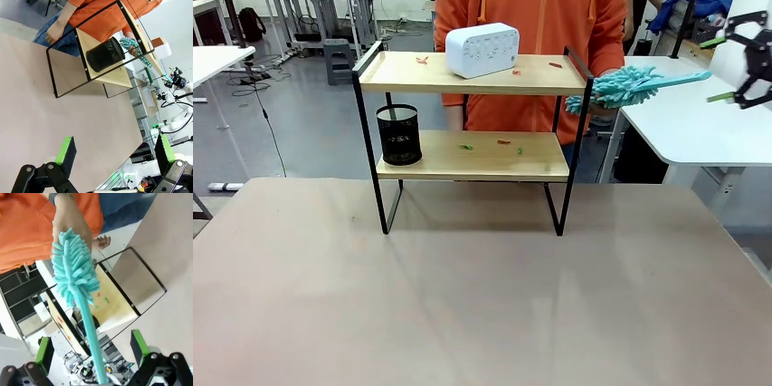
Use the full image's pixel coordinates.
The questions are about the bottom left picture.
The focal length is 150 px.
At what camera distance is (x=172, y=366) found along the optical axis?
3.49 inches

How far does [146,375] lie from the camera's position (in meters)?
0.085

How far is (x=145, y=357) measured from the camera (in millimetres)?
105

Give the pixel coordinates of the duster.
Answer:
(75, 273)

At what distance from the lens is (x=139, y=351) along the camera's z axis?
0.118 metres
